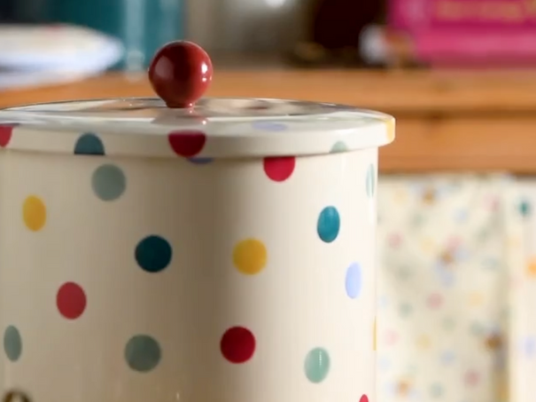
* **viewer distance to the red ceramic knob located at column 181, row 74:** 87.1 cm.
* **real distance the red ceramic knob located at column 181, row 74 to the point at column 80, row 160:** 7.0 cm.
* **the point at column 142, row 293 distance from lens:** 82.1 cm.
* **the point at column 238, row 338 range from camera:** 82.6 cm.
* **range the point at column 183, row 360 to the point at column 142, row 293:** 2.9 cm.
